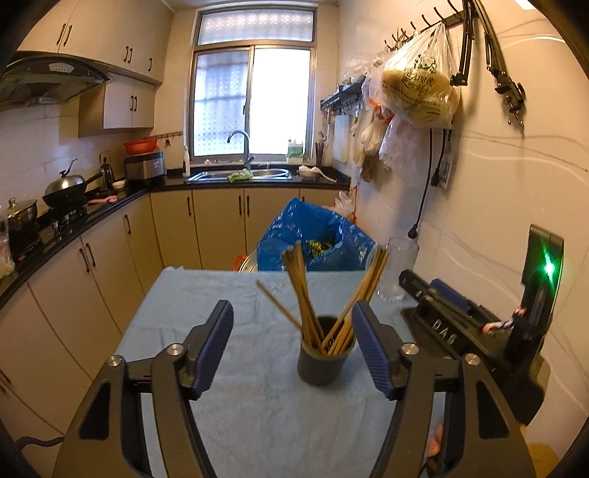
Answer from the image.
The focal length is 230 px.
[request] What's the camera's distance to the blue plastic bag at pixel column 316, row 239?
[reply] 934 millimeters
[request] How far is the dark grey cup at pixel column 324, row 364 from where the picture was taken?
[reply] 293 millimeters
[request] Tell me the distance between the camera and the surface at column 338, row 99.
[reply] 1219 millimeters
[request] Camera-to-surface at column 254, row 185 range?
[reply] 1432 millimeters
[request] Tell me how far into the scene the surface at column 439, row 257 sits, measured from the camera.
[reply] 598 millimeters
